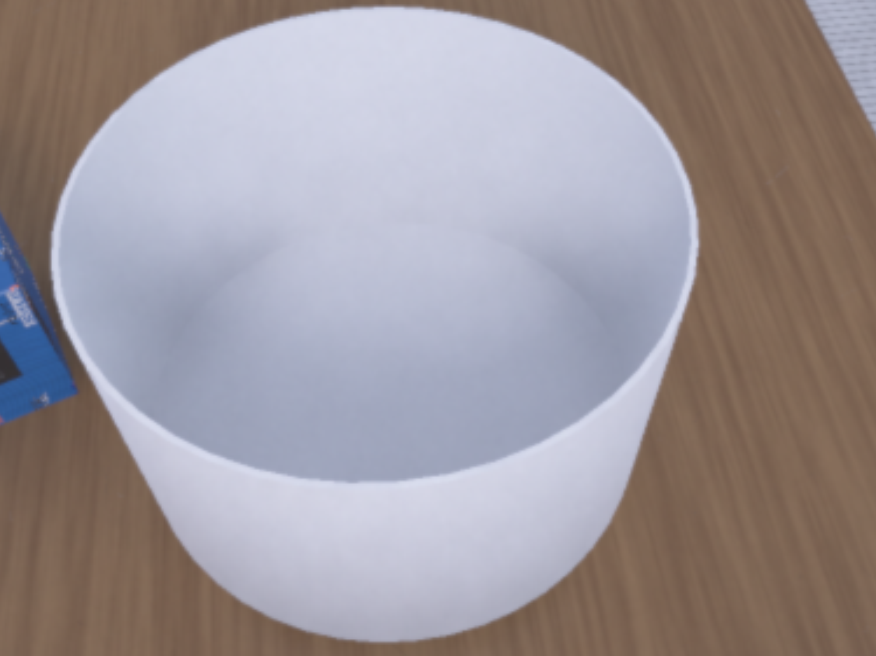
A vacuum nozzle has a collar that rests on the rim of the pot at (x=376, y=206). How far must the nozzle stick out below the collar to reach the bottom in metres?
0.141
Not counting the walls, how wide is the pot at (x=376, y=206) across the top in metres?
0.243
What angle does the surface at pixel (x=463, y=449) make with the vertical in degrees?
90
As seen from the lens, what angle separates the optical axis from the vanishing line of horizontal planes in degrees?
53
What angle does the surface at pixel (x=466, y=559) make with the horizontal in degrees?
90
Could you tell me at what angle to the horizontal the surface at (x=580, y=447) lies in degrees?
90
